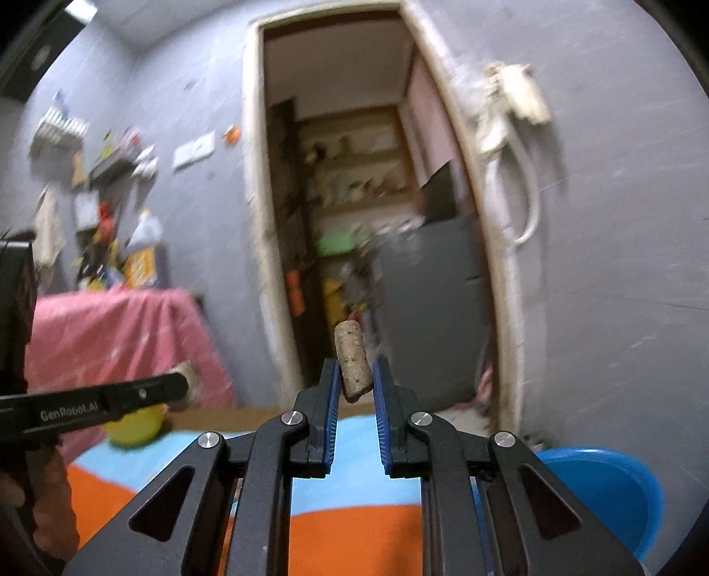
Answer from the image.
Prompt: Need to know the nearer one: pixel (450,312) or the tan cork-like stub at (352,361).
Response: The tan cork-like stub at (352,361).

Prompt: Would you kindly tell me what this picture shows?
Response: It shows a gripper's view of a small tan cylindrical piece held between its two dark fingers, with a grey-walled room and a doorway in the background.

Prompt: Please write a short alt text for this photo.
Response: A gripper holds a tan cork-like piece in front of an open doorway in a grey-walled room.

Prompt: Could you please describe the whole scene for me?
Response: A dark two-fingered gripper holds a small tan, cork-like piece above a surface with blue and orange areas. Behind it are grey walls, an open doorway leading to a cluttered room with shelves, and a pink cloth-covered surface with assorted items on the left. A bright blue round plastic container sits on the right, and part of another gripper arm and a hand are visible on the left.

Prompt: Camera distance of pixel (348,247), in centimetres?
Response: Approx. 186.6 cm.

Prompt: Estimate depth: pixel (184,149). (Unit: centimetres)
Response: Approx. 74.2 cm.

